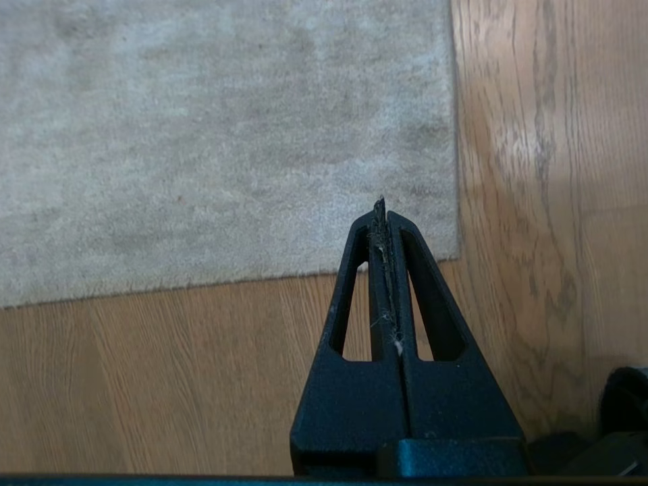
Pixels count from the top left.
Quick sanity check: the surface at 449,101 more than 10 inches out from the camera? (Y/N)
Y

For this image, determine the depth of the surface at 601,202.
20.3 inches

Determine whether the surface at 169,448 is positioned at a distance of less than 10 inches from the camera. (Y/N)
N

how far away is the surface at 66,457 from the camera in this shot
25.1 inches

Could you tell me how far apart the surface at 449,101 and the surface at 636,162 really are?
9.4 inches

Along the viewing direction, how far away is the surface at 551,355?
21.6 inches

